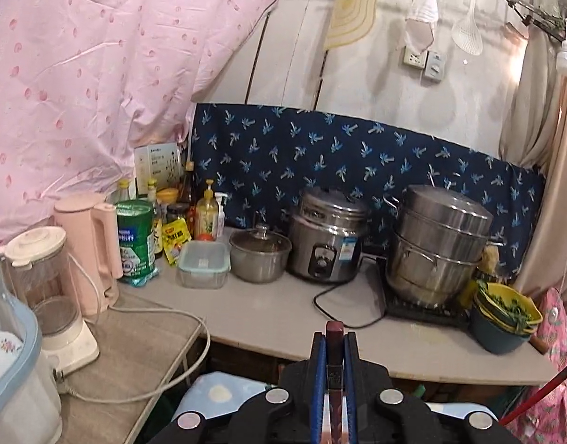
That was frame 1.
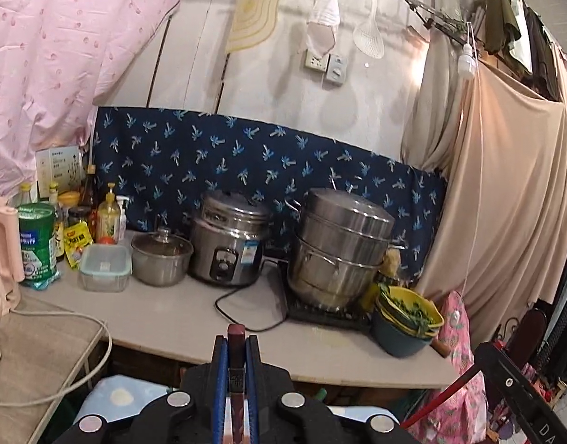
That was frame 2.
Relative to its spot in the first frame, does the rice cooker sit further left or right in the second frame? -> left
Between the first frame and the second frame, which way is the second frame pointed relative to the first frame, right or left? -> right
